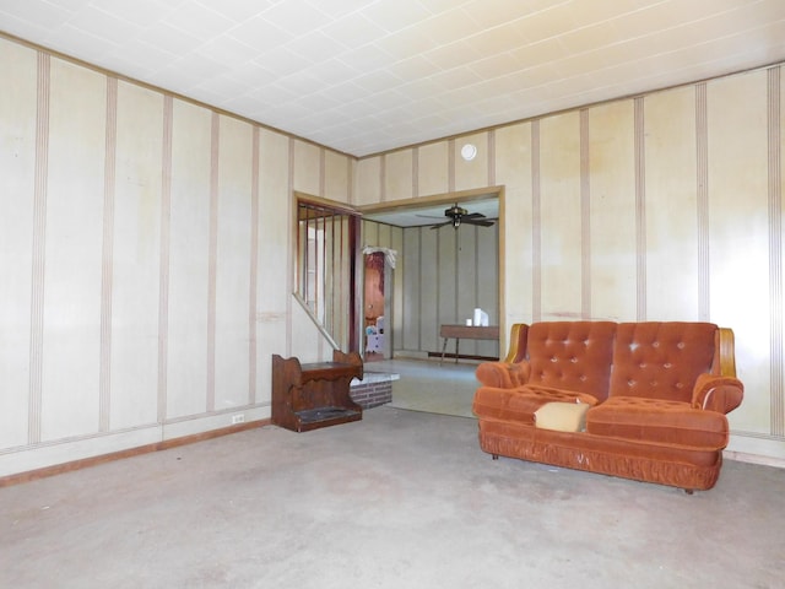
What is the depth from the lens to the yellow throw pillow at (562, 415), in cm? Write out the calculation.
Edge pixels: (534, 416), (585, 417)
True size across the view ≈ 34.2 cm
Size in the image = √((585 − 534)² + (417 − 416)²) = 51 px
Focal length ≈ 480 px
Distance from the camera = focal length × true size / size in the image = 480 × 34.2 / 51 = 321.9 cm
